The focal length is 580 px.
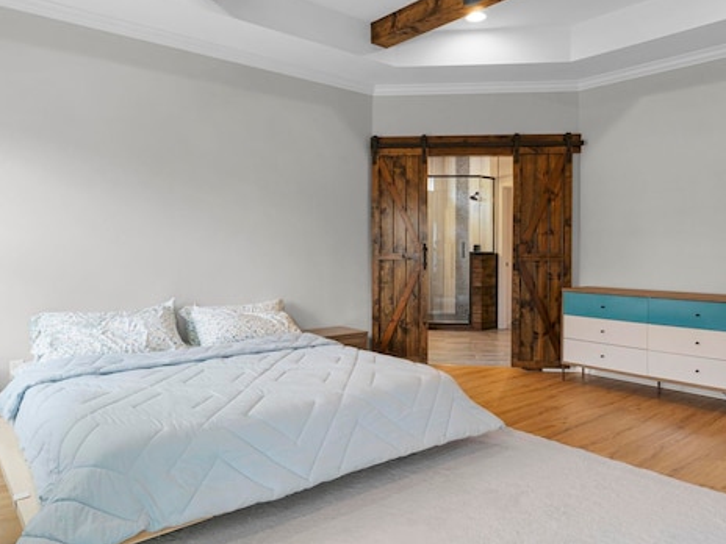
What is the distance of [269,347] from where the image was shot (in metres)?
3.72

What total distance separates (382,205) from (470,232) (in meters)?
2.98

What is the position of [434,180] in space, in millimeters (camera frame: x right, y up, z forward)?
(1021, 1313, 8268)

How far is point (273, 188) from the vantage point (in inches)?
194

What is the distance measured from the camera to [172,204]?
14.3ft

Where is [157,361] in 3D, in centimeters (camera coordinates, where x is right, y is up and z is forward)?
(-115, -50, 331)

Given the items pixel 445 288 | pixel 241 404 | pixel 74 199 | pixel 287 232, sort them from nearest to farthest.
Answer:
pixel 241 404 → pixel 74 199 → pixel 287 232 → pixel 445 288

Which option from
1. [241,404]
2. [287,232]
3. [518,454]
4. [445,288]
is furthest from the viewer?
[445,288]

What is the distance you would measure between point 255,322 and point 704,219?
11.9 ft

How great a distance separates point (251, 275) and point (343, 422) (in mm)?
2362

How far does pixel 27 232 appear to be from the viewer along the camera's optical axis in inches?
148

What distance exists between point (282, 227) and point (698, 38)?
356cm

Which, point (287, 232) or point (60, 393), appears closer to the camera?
point (60, 393)

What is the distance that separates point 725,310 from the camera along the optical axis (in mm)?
4101

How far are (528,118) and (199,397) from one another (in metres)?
4.22

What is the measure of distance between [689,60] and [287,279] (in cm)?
378

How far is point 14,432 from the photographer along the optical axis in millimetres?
2996

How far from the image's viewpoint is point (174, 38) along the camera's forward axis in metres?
4.28

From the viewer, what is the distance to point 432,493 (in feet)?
8.95

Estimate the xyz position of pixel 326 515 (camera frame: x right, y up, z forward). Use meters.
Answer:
(-0.16, -1.04, 2.53)

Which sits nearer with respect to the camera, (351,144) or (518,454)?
(518,454)

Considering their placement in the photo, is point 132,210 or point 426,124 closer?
point 132,210

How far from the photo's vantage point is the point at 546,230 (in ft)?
18.1
